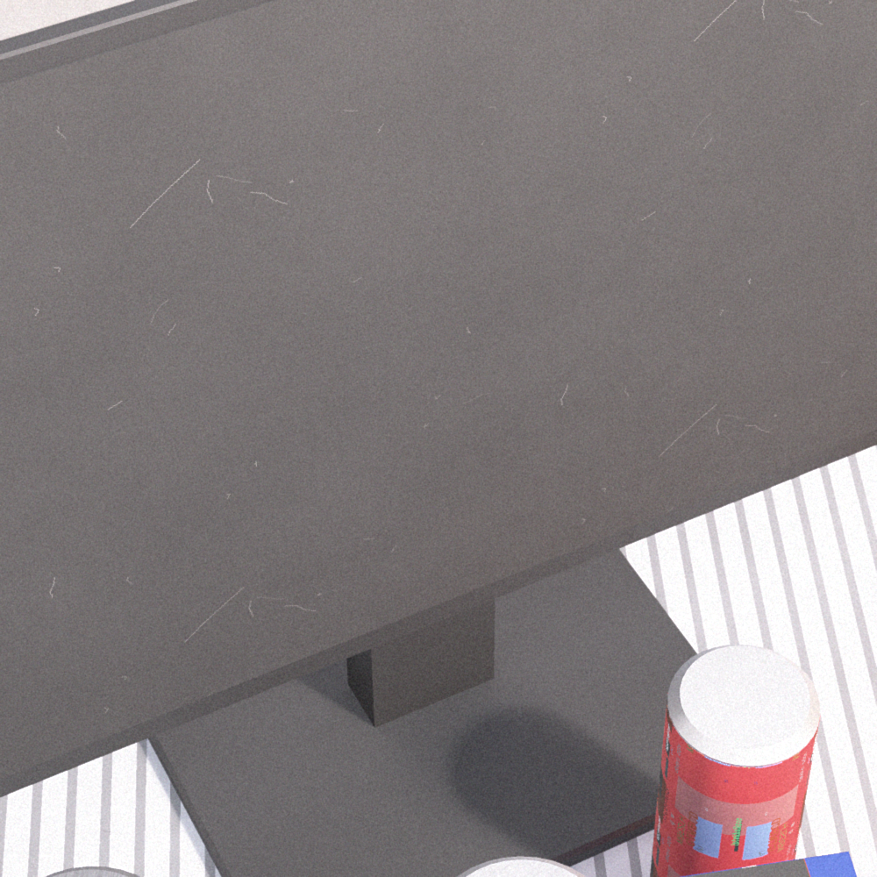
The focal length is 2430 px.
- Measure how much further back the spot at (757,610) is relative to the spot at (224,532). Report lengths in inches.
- 7.7 inches
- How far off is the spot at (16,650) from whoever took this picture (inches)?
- 33.0 inches
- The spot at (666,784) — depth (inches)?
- 34.1 inches
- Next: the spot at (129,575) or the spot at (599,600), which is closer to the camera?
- The spot at (129,575)
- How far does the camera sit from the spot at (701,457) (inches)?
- 37.5 inches
